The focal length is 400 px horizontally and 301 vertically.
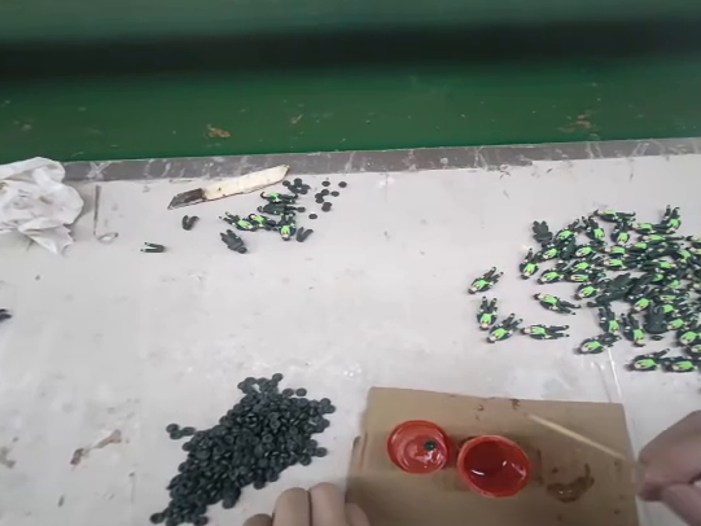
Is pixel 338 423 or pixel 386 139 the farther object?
pixel 386 139

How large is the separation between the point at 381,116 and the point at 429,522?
1.385ft

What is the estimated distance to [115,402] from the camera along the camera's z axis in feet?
0.898

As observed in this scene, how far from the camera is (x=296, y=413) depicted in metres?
0.257

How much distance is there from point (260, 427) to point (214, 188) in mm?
248

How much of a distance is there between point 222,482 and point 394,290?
192 millimetres

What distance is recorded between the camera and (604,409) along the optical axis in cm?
24.2

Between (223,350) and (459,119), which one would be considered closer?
(223,350)

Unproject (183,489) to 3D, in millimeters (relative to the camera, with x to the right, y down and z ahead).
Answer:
(-99, 180, 241)

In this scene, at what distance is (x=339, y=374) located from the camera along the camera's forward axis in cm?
27.1

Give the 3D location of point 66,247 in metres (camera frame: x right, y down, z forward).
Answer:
(-0.225, -0.015, 0.338)

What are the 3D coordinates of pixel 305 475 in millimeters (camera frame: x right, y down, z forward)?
(-27, 173, 243)

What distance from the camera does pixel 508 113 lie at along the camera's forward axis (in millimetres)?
394

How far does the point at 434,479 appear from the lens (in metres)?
0.230

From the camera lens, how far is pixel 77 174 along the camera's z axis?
1.235 feet

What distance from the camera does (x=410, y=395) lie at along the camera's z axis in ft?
0.844

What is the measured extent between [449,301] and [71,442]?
0.905ft

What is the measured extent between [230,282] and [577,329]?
0.257 meters

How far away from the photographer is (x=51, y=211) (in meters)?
0.343

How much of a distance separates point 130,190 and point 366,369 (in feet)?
0.918
